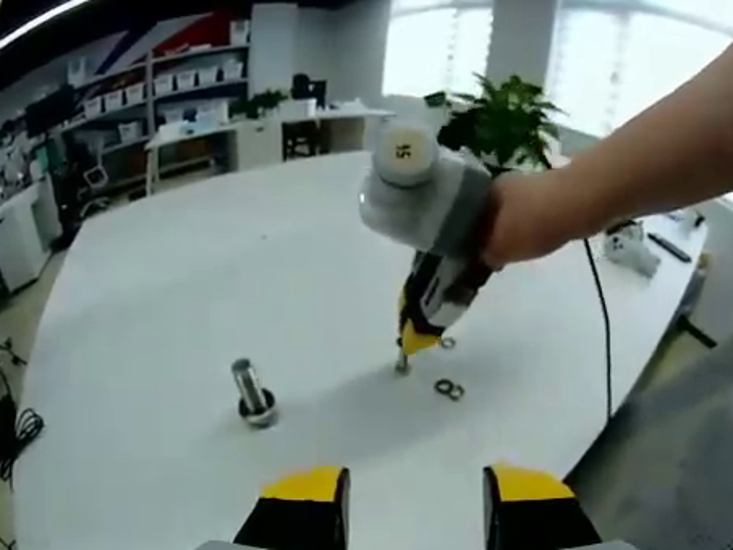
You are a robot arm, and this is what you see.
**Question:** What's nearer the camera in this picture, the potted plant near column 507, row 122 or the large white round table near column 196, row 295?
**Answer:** the large white round table

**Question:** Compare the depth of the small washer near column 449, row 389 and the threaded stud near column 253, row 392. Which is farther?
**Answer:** the small washer

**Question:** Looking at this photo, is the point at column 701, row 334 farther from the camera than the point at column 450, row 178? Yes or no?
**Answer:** yes

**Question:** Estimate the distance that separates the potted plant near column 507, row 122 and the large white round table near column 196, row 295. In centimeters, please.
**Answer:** 84.7 centimeters

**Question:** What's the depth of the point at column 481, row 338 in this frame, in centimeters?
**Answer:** 38.8 centimeters

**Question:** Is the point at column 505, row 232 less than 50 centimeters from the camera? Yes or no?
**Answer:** yes

